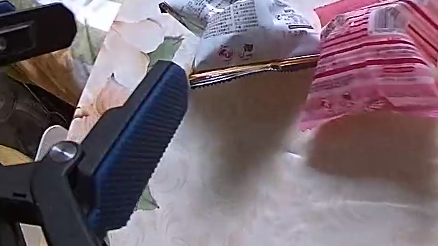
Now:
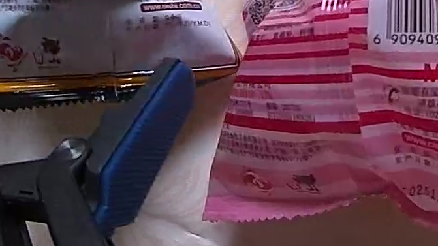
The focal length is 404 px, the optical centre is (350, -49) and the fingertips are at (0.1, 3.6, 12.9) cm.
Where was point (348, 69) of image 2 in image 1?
[361, 44]
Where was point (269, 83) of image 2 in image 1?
[333, 54]
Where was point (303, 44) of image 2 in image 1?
[345, 37]
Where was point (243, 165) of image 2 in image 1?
[320, 96]
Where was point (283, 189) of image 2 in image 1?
[337, 106]
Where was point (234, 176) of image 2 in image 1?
[315, 105]
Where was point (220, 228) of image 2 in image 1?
[305, 142]
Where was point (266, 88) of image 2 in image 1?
[331, 57]
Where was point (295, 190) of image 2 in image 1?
[342, 105]
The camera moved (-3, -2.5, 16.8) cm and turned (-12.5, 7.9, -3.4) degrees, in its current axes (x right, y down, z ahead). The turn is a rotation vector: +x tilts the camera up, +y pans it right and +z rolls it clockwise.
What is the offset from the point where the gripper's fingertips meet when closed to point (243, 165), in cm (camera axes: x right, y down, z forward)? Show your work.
Match in image 1: (320, 96)
Lens distortion: large, but it has little effect on this depth
With the camera's turn undone = (320, 96) rotated by (12.5, -7.9, 3.4) degrees = (260, 1)
Shift in y = 1 - 165 = -164 px
Pixels from centre = 1 - (-49) = 50 px
Depth = (focal length × move down - pixels from centre × move ahead) / shift = (404 × (-2.5) - 50 × 16.8) / (-164) = (-1010 - 840) / (-164) = -1850 / (-164) = 11.3 cm
Right of the camera ≈ -3.4 cm
Down from the camera ≈ 6.9 cm
Offset = (right, down, depth) - fingertips = (-3.4, 6.9, 11.3) - (0.1, 3.6, 12.9) = (-3.5, 3.3, -1.6) cm
Between the fingers? no
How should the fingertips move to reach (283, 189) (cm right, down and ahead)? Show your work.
Match in image 1: (337, 106)
Lens distortion: too large to triangulate
Depth by eye ≈ 11.0 cm
Right of the camera ≈ -2.1 cm
Down from the camera ≈ 7.5 cm
Offset = (right, down, depth) - fingertips = (-2.1, 7.5, 11.0) - (0.1, 3.6, 12.9) = (-2.2, 3.9, -1.9) cm
Between the fingers? no
